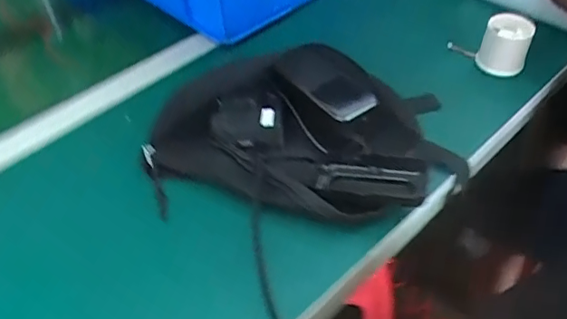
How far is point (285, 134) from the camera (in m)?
0.519
